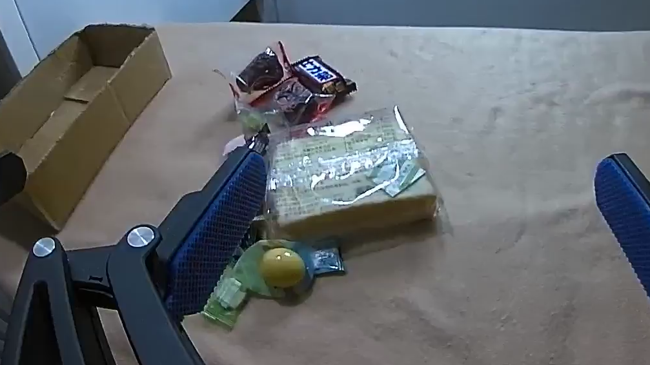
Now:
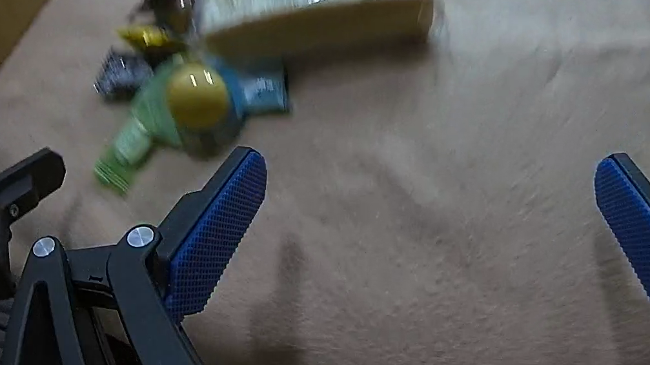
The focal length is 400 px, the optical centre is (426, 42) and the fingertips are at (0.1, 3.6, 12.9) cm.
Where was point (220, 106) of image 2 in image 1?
[298, 272]
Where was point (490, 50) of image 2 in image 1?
[477, 221]
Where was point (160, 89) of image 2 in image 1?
[252, 262]
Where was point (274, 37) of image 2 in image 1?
[329, 224]
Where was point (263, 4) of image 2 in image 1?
[320, 204]
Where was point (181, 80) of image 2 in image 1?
[269, 257]
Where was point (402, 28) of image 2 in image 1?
[415, 215]
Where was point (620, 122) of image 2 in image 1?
[567, 263]
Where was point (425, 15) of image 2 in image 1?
[430, 206]
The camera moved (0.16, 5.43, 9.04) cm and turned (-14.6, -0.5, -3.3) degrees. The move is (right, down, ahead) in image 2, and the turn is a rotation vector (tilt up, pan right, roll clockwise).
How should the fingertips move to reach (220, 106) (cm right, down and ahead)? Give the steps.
Match in image 1: (298, 272)
Lens distortion: too large to triangulate
Depth by eye: about 14.3 cm
Right of the camera: about -8.3 cm
Down from the camera: about 2.6 cm
Offset = (right, down, depth) - fingertips = (-8.3, 2.6, 14.3) - (0.1, 3.6, 12.9) = (-8.4, -1.0, 1.4) cm
Between the fingers? no
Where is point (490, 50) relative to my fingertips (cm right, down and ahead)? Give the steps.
Match in image 1: (477, 221)
Lens distortion: too large to triangulate
Depth by eye: about 18.8 cm
Right of the camera = (x - centre x) * depth / focal length = (490 - 426) * 18.8 / 400 = 3.0 cm
Down from the camera = (y - centre y) * depth / focal length = (50 - 42) * 18.8 / 400 = 0.4 cm
Offset = (right, down, depth) - fingertips = (3.0, 0.4, 18.8) - (0.1, 3.6, 12.9) = (2.9, -3.2, 5.9) cm
Between the fingers? no
